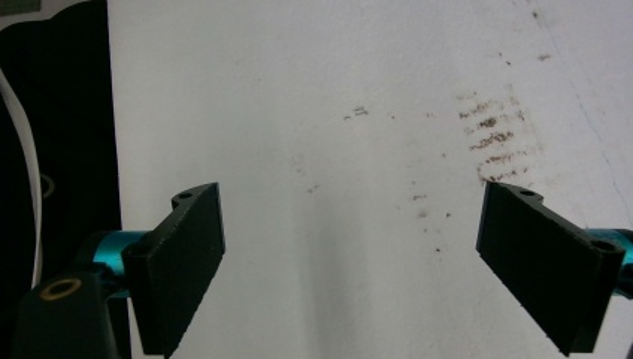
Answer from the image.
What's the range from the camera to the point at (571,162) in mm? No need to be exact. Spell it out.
one hundred ninety-six millimetres
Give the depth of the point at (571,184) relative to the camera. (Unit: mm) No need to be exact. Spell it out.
one hundred ninety-four millimetres
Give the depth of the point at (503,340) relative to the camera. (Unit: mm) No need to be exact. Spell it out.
one hundred seventy-nine millimetres
